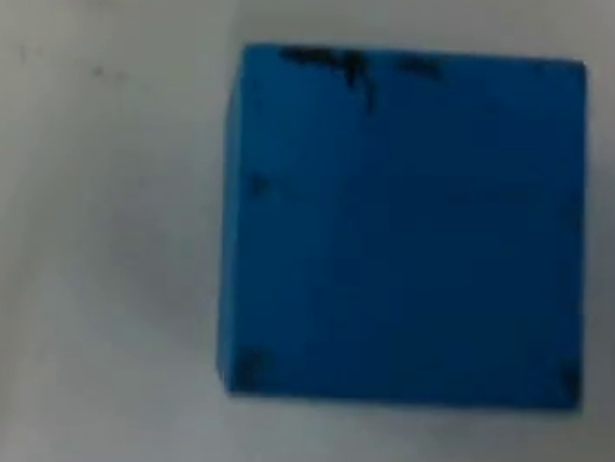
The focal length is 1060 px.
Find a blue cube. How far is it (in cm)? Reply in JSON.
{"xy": [405, 230], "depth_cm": 14.9}
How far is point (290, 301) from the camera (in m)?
0.149
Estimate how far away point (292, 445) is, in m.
0.202
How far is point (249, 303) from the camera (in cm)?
14.8
